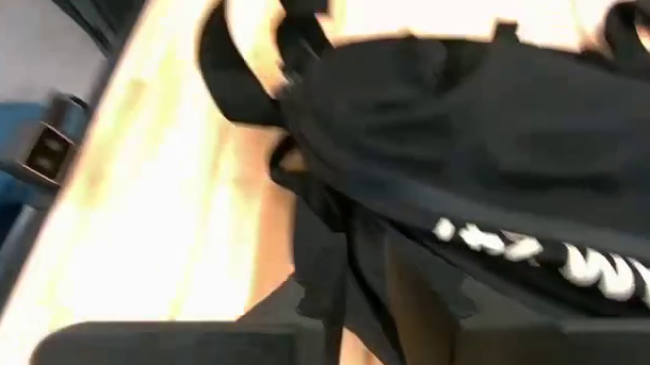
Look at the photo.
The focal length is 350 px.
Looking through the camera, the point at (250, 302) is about 28.5 cm away.
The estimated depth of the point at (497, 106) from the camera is 23.5 cm.
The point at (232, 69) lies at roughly 30.3 cm from the camera.
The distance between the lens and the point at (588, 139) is 23.1 cm.
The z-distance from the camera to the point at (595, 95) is 27.7 cm.
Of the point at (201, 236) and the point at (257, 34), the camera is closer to the point at (201, 236).
